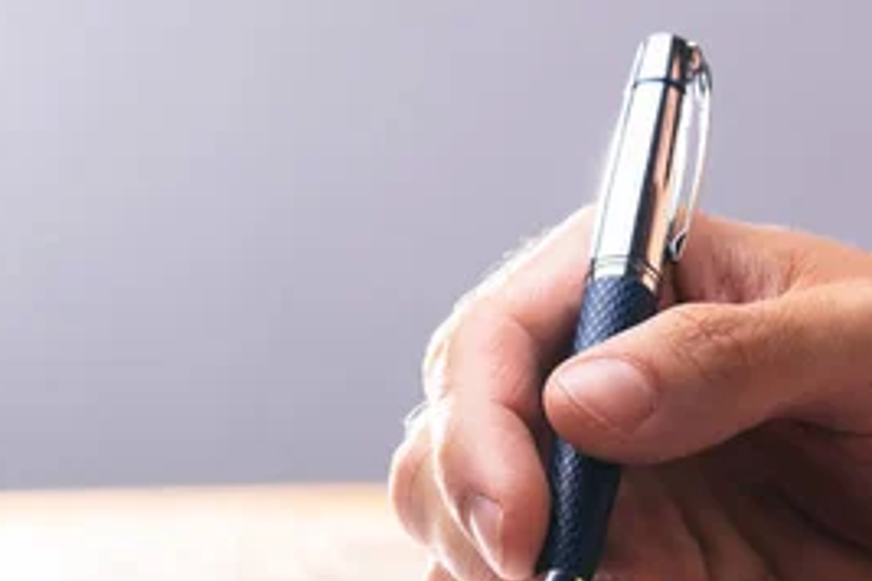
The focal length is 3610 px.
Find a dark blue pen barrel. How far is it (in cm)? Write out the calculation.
Location: (582, 471)
Edges: (566, 569), (615, 279)
Size in pixels = sqrt((615 - 566)^2 + (569 - 279)^2) = 294 px
Actual size: about 6.1 cm
Distance = focal length * actual size / size in pixels = 3610 * 6.1 / 294 = 74.9 cm
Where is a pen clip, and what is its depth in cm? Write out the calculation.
Location: (694, 151)
Edges: (677, 259), (700, 47)
Size in pixels = sqrt((700 - 677)^2 + (259 - 47)^2) = 213 px
Actual size: about 4.7 cm
Distance = focal length * actual size / size in pixels = 3610 * 4.7 / 213 = 79.7 cm
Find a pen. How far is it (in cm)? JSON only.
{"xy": [618, 305], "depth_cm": 75.6}
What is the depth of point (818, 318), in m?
0.77
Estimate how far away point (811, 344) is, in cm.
76.6
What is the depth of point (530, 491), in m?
0.74
